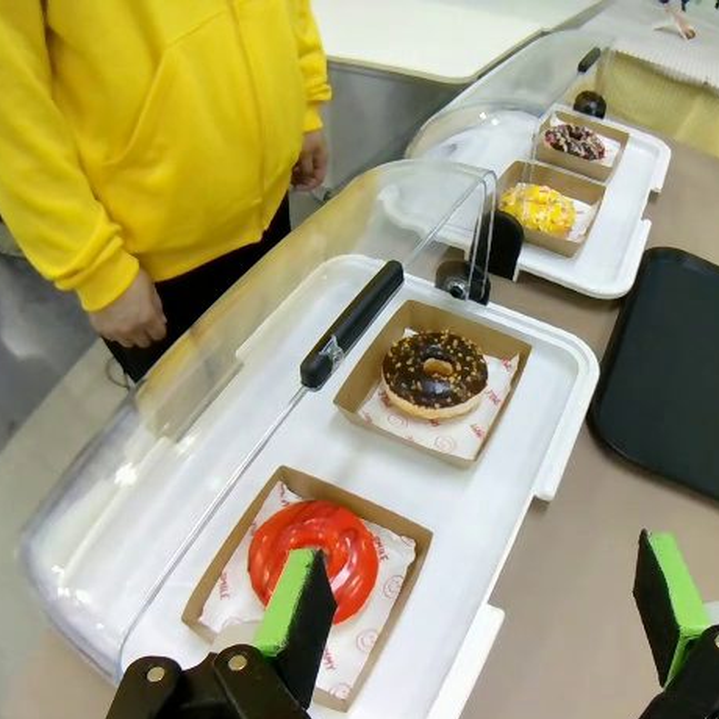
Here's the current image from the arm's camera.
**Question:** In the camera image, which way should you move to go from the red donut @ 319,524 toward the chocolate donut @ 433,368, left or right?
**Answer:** Right.

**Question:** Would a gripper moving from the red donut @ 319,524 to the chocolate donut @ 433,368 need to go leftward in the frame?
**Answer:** No.

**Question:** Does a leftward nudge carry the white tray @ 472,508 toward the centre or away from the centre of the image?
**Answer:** Toward the centre.

